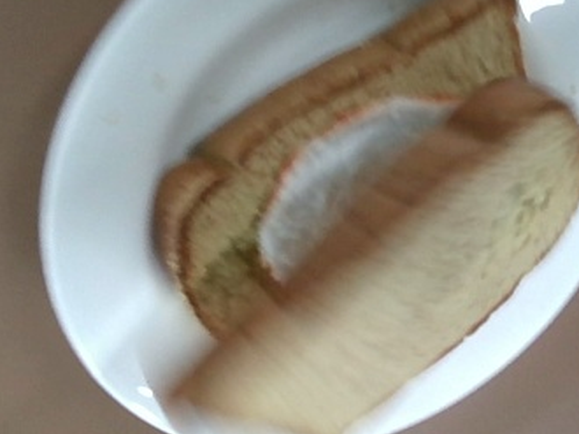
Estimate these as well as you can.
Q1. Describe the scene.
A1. A white plate on a brownish surface holds a slice of bread with a pale, round, orange-edged piece on it. Another slice of bread, blurred as if moving, partly covers the round piece.

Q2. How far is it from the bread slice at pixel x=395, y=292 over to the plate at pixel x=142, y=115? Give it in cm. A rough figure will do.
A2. 9 centimeters.

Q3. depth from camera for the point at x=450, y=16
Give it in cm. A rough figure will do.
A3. 21 centimeters.

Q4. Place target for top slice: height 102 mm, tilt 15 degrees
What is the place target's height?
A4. 102 mm

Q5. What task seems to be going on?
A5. Assembling a sandwich

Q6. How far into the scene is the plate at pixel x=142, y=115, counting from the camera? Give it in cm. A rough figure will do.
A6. 21 centimeters.

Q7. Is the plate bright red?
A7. No, the plate is white.

